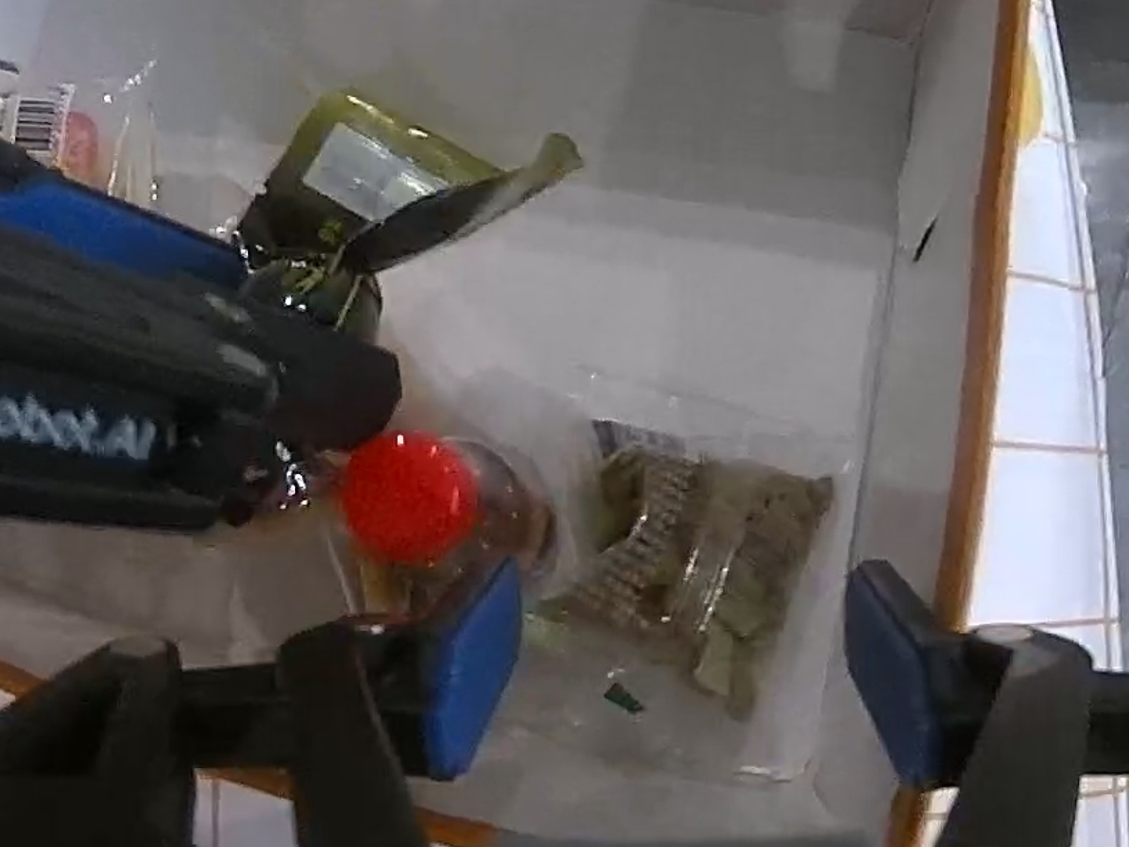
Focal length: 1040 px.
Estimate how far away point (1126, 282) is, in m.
0.704
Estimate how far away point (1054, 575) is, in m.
0.256
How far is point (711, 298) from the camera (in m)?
0.273
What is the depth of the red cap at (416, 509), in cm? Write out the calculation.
Actual size: about 2.3 cm
Endpoints: (375, 438), (443, 555)
Size in pixels = sqrt((443 - 375)^2 + (555 - 438)^2) = 135 px
Depth = focal length * actual size / size in pixels = 1040 * 2.3 / 135 = 17.7 cm
